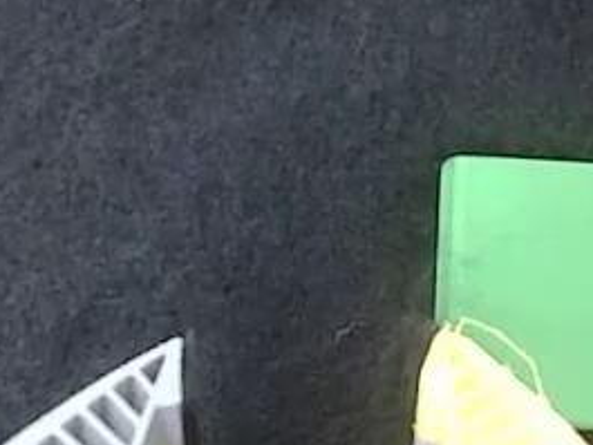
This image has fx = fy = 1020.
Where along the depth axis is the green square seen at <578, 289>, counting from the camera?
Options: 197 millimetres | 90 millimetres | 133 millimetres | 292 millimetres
133 millimetres
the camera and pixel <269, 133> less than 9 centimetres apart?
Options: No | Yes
No
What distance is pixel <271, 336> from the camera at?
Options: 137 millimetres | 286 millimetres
137 millimetres
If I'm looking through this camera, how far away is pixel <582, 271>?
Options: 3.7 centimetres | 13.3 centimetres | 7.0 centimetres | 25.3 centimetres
13.3 centimetres
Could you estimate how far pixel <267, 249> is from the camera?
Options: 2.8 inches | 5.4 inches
5.4 inches
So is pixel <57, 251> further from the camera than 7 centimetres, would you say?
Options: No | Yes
Yes
